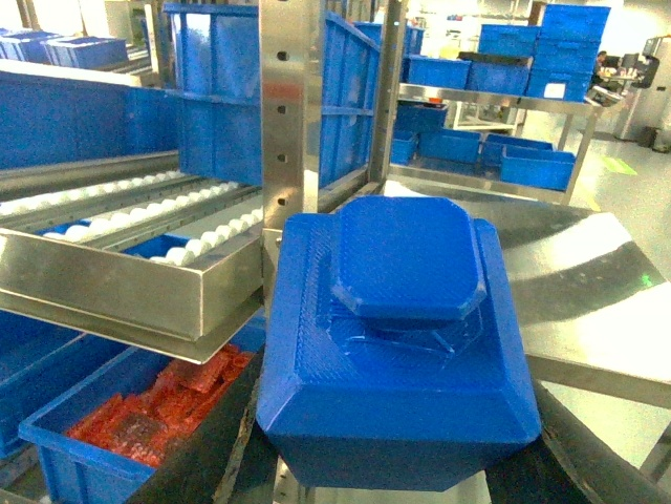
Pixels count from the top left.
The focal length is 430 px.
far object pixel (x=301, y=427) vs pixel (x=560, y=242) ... pixel (x=560, y=242)
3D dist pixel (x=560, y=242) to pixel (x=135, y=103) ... 962 mm
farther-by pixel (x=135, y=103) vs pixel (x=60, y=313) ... 505 mm
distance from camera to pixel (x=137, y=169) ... 912 mm
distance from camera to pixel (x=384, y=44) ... 945 mm
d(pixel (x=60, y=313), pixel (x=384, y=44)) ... 833 mm
